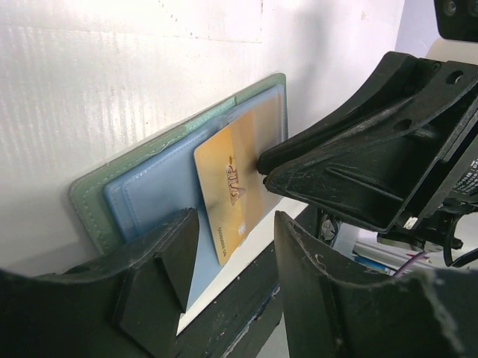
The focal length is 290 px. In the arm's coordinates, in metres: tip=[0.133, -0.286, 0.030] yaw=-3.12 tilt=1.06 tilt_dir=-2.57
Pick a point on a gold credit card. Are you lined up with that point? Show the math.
Gold credit card: at (235, 186)
Spot straight below the gripper: (203, 203)
Offset right in the picture: about 0.030 m
Offset up in the picture: about -0.002 m
Picture right, in the arm's axes = (cos(yaw), sin(yaw)) = (cos(-3.12), sin(-3.12)) = (-1.000, -0.022)
Picture up, in the arm's axes = (-sin(yaw), cos(yaw)) = (0.022, -1.000)
Move = offset right * picture right + offset up * picture up = 0.030 * (-1.000, -0.022) + (-0.002) * (0.022, -1.000) = (-0.030, 0.001) m
Goal = tip + move = (0.133, -0.286) + (-0.030, 0.001) = (0.103, -0.285) m
Length of the move = sqrt((-0.030)^2 + 0.001^2) = 0.030 m
Lined up (within 0.02 m)? 0.030 >= 0.02, so no
